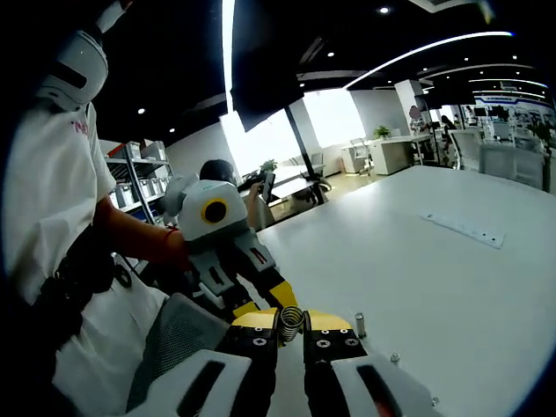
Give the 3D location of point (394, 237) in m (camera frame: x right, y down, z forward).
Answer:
(0.309, 0.072, 0.423)

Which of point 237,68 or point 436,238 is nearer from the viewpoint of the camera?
point 436,238

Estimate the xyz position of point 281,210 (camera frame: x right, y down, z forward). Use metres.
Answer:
(0.068, 0.038, 3.198)

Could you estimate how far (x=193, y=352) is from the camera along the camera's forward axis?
8.31 inches

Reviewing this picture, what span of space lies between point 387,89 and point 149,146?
6494 millimetres

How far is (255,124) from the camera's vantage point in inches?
41.57

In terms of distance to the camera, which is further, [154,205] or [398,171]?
[398,171]

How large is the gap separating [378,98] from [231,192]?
20.300ft

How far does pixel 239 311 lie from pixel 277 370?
182 millimetres

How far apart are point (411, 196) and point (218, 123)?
173.46 inches

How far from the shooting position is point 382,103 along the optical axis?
173.30 inches

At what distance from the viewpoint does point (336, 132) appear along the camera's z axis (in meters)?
4.51

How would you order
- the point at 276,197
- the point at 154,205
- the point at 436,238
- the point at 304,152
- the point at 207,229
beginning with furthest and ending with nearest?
the point at 154,205 → the point at 304,152 → the point at 276,197 → the point at 436,238 → the point at 207,229

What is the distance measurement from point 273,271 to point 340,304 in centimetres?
21.2

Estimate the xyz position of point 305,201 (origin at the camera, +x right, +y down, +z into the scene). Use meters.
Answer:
(0.415, -0.100, 2.786)

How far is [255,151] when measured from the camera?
4.20 metres

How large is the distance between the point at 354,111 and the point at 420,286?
539.9cm

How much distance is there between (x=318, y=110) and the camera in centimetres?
434.3

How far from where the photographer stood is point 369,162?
3987 millimetres

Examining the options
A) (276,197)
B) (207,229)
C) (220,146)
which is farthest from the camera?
(220,146)

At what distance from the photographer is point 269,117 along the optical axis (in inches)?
37.19

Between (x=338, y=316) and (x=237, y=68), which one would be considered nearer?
(x=338, y=316)

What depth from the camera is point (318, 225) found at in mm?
666
